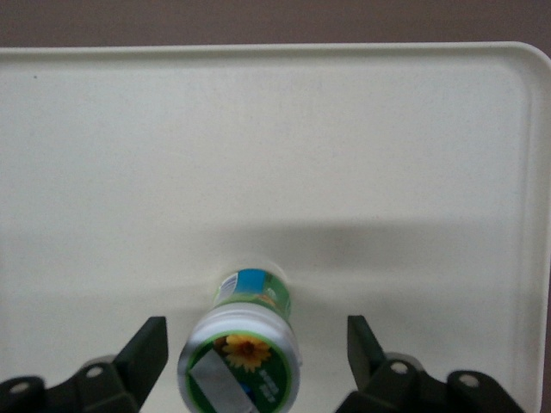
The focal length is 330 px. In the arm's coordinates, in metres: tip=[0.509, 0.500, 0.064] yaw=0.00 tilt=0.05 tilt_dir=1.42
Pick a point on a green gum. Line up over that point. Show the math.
Green gum: at (245, 353)
Going straight down, the gripper lands at: (258, 320)
Offset right in the picture ~ -0.006 m
Offset up in the picture ~ -0.011 m
Picture right, in the arm's axes = (cos(yaw), sin(yaw)) = (cos(0.00), sin(0.00)) = (1.000, 0.000)
Picture up, in the arm's axes = (-sin(yaw), cos(yaw)) = (0.000, 1.000)
Move = offset right * picture right + offset up * picture up = -0.006 * (1.000, 0.000) + (-0.011) * (0.000, 1.000) = (-0.006, -0.011) m
Goal = tip + move = (0.509, 0.500) + (-0.006, -0.011) = (0.503, 0.489) m
Length of the move = sqrt((-0.006)**2 + (-0.011)**2) = 0.013 m
Already lined up (within 0.02 m)? 0.013 < 0.02, so yes
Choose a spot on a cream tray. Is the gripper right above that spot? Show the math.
Cream tray: at (259, 130)
Going straight down, the gripper lands at: (258, 320)
Offset right in the picture ~ -0.001 m
Offset up in the picture ~ 0.098 m
Picture right, in the arm's axes = (cos(yaw), sin(yaw)) = (cos(0.00), sin(0.00)) = (1.000, 0.000)
Picture up, in the arm's axes = (-sin(yaw), cos(yaw)) = (0.000, 1.000)
Move = offset right * picture right + offset up * picture up = -0.001 * (1.000, 0.000) + 0.098 * (0.000, 1.000) = (-0.001, 0.098) m
Goal = tip + move = (0.509, 0.500) + (-0.001, 0.098) = (0.508, 0.598) m
Length of the move = sqrt((-0.001)**2 + 0.098**2) = 0.098 m
Lined up (within 0.02 m)? 0.098 >= 0.02, so no
